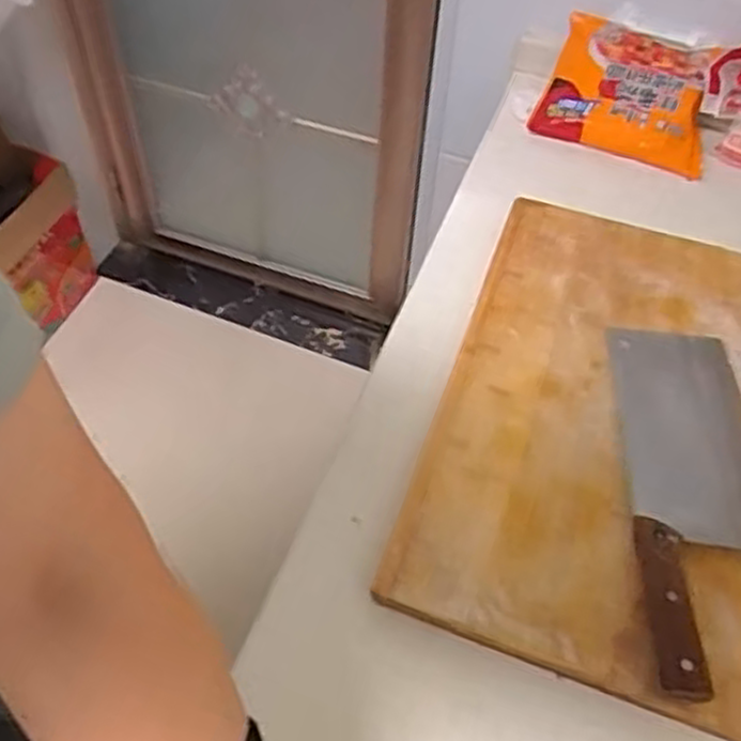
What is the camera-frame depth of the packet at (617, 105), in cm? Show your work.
Edges: (529, 114), (702, 165)
Actual span across the view ≈ 19.6 cm
Span in pixels = sqrt((702 - 529)^2 + (165 - 114)^2) = 180 px
Focal length ≈ 810 px
Depth = focal length * actual span / span in pixels = 810 * 19.6 / 180 = 88.2 cm
